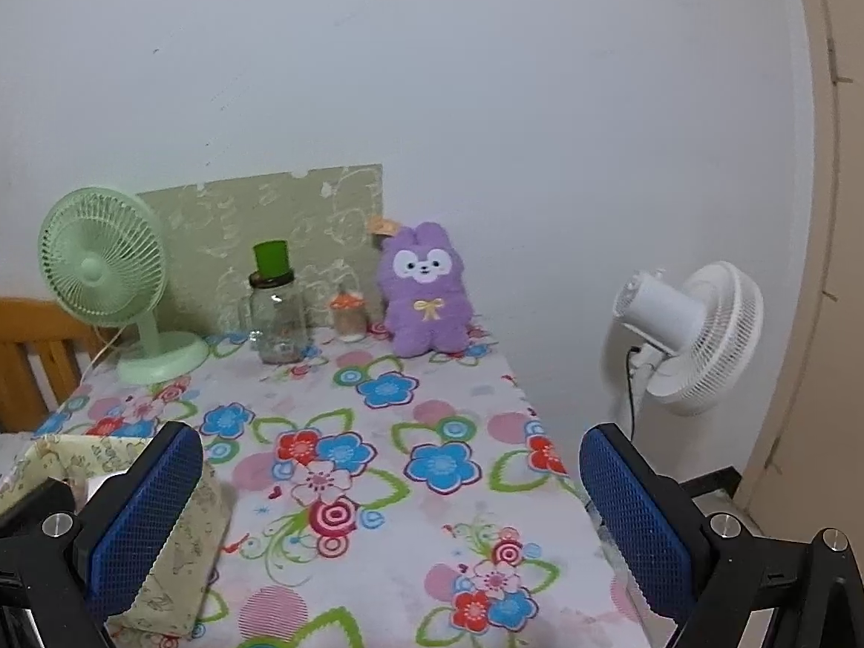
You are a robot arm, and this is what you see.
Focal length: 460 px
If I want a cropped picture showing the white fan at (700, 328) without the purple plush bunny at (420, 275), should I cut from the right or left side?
left
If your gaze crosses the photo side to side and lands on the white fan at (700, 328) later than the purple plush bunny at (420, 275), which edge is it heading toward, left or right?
right
